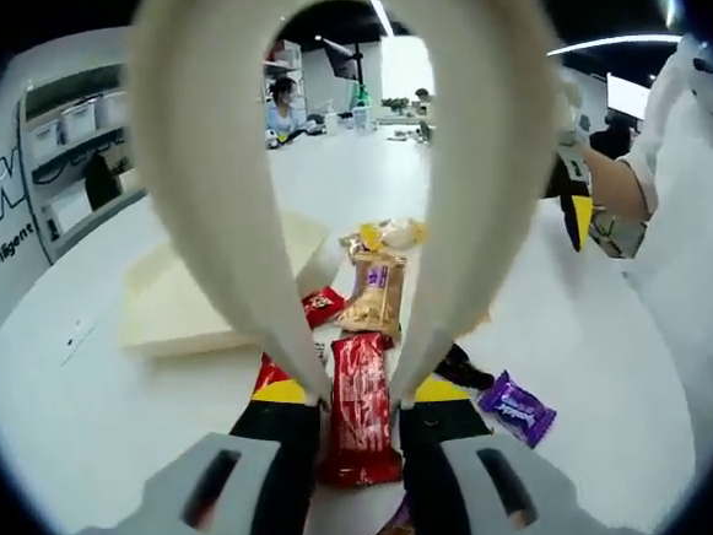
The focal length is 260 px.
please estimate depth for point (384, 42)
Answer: roughly 345 cm
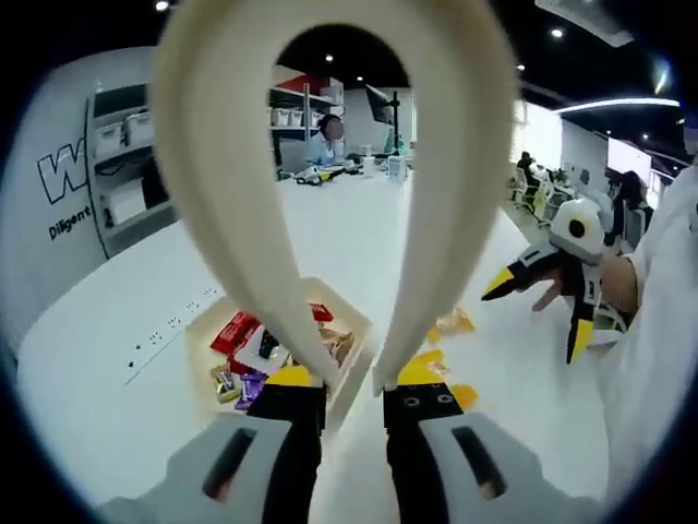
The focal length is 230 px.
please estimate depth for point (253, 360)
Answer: roughly 19 cm
